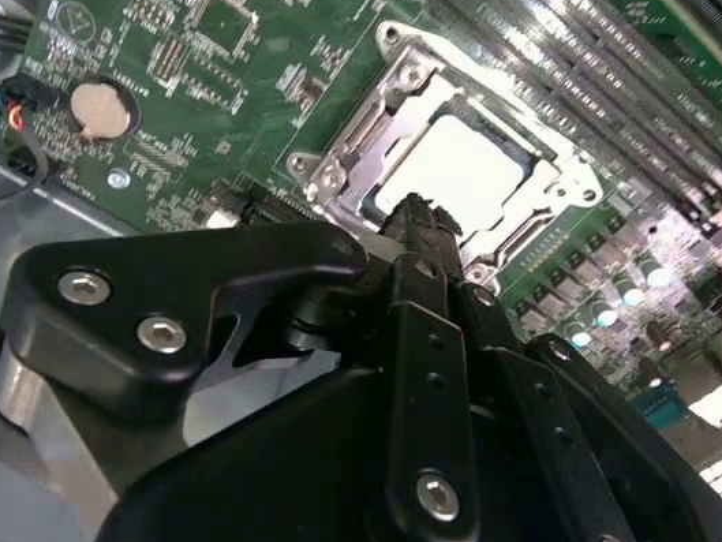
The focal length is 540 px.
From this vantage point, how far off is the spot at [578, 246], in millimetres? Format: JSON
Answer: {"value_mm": 212}
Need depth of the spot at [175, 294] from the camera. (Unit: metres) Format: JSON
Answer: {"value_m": 0.079}
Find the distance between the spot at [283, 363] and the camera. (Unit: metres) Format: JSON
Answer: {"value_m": 0.109}
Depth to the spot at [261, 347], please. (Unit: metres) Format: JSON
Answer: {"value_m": 0.106}
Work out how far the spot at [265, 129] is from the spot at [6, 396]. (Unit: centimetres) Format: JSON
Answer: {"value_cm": 13.7}
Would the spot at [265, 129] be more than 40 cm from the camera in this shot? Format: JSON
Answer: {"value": false}
